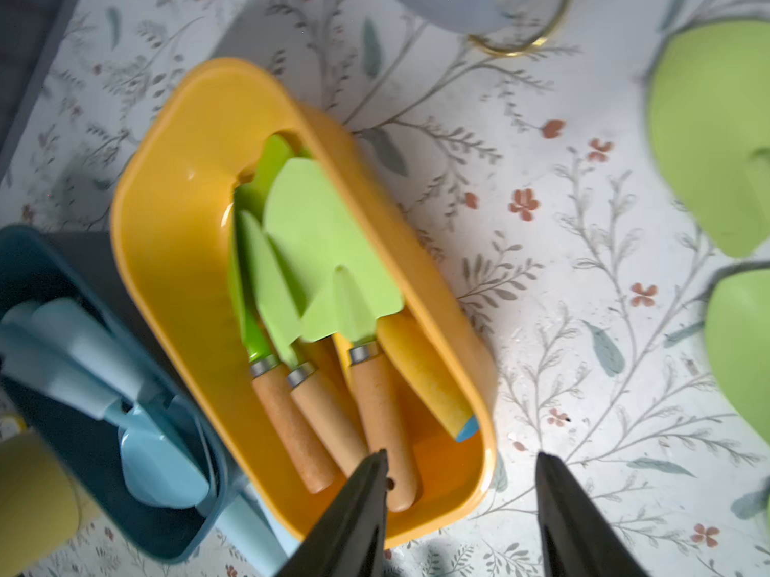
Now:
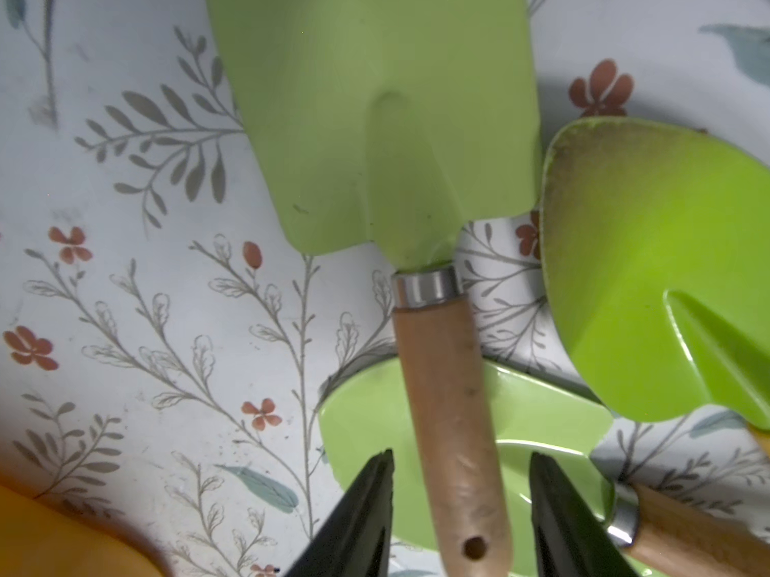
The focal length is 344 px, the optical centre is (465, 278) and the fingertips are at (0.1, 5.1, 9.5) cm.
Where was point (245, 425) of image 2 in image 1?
[625, 298]
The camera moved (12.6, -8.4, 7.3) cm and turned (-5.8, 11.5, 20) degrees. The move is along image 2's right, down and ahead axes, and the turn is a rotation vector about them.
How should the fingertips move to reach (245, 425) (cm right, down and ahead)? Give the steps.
Same point in image 1: (625, 298)
Lens distortion: small
With the camera's turn undone = (625, 298) rotated by (5.8, -11.5, -20) degrees = (541, 223)
Shift in x = 541 - 245 = 296 px
Pixels from centre = 541 - 465 = 76 px
Depth = (focal length × move right - pixels from centre × move ahead) / shift = (344 × 12.6 - 76 × 7.3) / 296 = (4334.4 - 554.8) / 296 = 3779.6 / 296 = 12.8 cm
Right of the camera ≈ -8.2 cm
Down from the camera ≈ 5.1 cm
Offset = (right, down, depth) - fingertips = (-8.2, 5.1, 12.8) - (0.1, 5.1, 9.5) = (-8.3, 0.0, 3.3) cm
Would closing now pinch that exact spot? no
